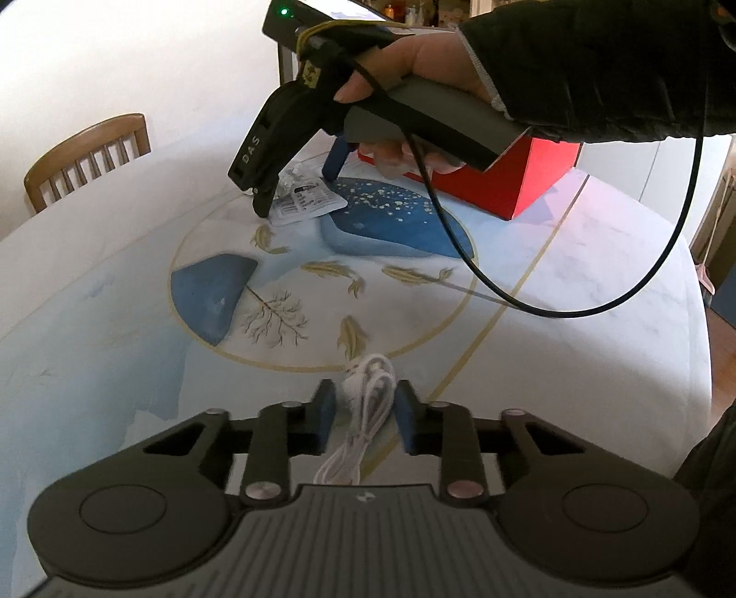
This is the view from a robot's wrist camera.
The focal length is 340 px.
Can you tell me which is farther away, the white snack packet at (x=306, y=205) or the desk at (x=115, y=331)?
Answer: I think the white snack packet.
Could you estimate how much farther the spot at (x=252, y=32) is from the camera than the spot at (x=177, y=265), in m?
Answer: 0.669 metres, approximately.
nearer the camera? the spot at (x=647, y=170) or the spot at (x=274, y=163)
Answer: Should be the spot at (x=274, y=163).
Say the depth of the spot at (x=493, y=311). Use m.
Answer: Roughly 0.214 metres.
Can you tell how far the spot at (x=483, y=357) is from the camera, in m?
Answer: Its depth is about 0.188 metres.
Given 0.4 metres, is the spot at (x=96, y=311) nearer the camera than that? (yes/no)
Answer: yes
Give me the direct distance from the white snack packet at (x=306, y=205) to the desk at (x=115, y=331). Use m.
Answer: It comes to 0.195 metres.
If I drew a straight line from the spot at (x=493, y=311) to the spot at (x=483, y=357), how long would it be, in m?
Answer: About 0.039 metres, straight-line.
